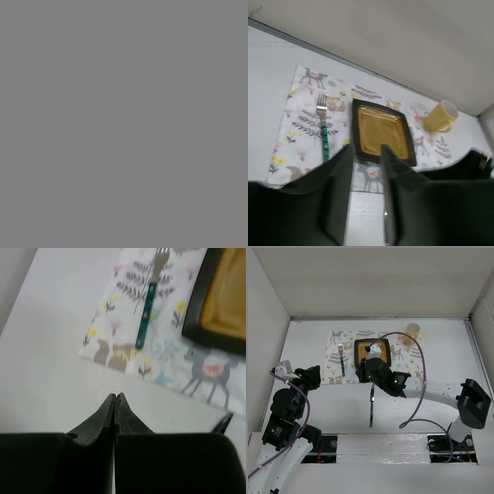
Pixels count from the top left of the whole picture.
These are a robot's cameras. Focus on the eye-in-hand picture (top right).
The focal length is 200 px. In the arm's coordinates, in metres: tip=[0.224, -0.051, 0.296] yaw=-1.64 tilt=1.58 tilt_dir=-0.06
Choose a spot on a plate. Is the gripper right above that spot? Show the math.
Plate: pixel (380, 134)
Spot straight below the gripper: (291, 229)
Error right in the image ≈ 0.182 m
Error up in the image ≈ 0.267 m
Image right, in the arm's axes = (cos(yaw), sin(yaw)) = (cos(-1.64), sin(-1.64)) = (-0.069, -0.998)
Image up, in the arm's axes = (-sin(yaw), cos(yaw)) = (0.998, -0.069)
Move = error right × image right + error up × image up = 0.182 × (-0.069, -0.998) + 0.267 × (0.998, -0.069) = (0.254, -0.200) m
New position = tip + move = (0.224, -0.051) + (0.254, -0.200) = (0.478, -0.251) m
Distance to move = √(0.254² + (-0.200)²) = 0.323 m
Lined up (within 0.02 m)? 0.323 ≥ 0.02, so no
